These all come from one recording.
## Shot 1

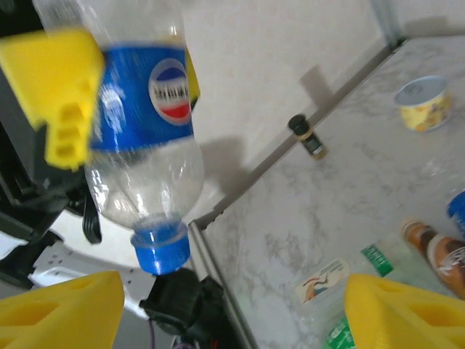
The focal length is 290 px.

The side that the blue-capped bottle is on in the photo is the left.
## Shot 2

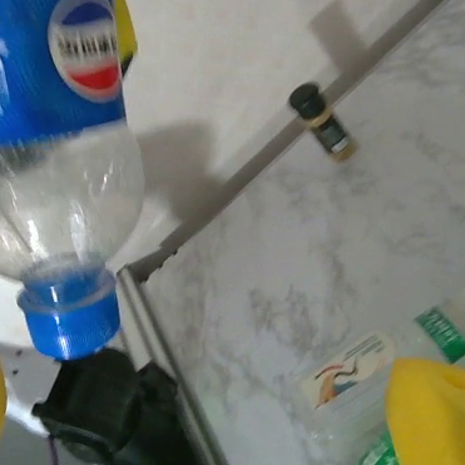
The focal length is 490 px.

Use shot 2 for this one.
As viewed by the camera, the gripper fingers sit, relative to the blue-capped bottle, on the right.
